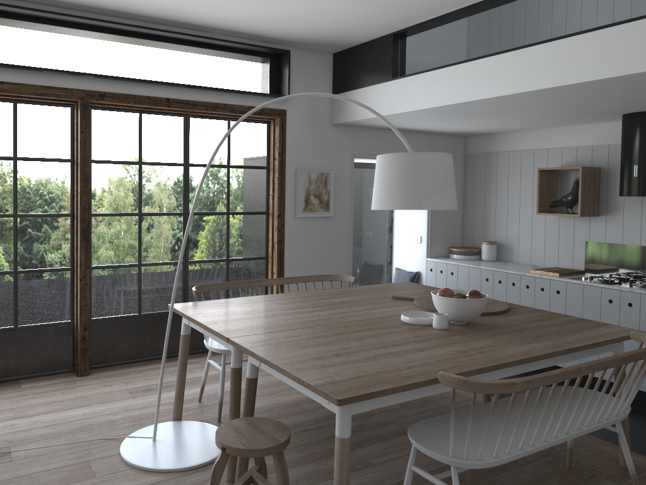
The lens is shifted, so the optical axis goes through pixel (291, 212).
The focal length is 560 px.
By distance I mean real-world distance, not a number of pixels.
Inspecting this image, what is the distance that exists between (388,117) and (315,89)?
0.84m

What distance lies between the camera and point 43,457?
3.07m

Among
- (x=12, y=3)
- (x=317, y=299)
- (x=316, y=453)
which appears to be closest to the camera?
(x=316, y=453)

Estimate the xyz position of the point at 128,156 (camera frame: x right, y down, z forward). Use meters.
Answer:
(-1.36, -0.47, 4.67)

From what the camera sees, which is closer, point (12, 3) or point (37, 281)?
point (12, 3)

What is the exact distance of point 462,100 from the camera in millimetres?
4098

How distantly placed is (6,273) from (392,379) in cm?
328

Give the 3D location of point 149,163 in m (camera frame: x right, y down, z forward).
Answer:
(-1.21, -0.42, 4.76)

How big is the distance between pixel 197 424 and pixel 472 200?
4233mm

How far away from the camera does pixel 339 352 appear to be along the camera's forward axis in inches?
100

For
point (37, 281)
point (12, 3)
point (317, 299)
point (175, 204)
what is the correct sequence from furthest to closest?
point (175, 204) > point (37, 281) > point (12, 3) > point (317, 299)

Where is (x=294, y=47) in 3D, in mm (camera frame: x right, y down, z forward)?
(34, -1564, 5273)

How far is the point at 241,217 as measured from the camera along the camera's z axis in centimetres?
523

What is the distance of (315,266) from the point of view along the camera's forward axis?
551cm

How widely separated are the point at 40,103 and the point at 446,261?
13.9 feet

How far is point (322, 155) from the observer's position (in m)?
5.50

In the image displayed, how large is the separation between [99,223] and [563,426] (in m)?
3.59

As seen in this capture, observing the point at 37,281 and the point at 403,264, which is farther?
the point at 403,264

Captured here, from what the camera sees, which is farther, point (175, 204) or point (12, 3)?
point (175, 204)

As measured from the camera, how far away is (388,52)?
4796mm

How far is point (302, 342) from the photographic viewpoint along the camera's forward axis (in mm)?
2704

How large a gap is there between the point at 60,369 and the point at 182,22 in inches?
116

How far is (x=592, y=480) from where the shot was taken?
2.90m
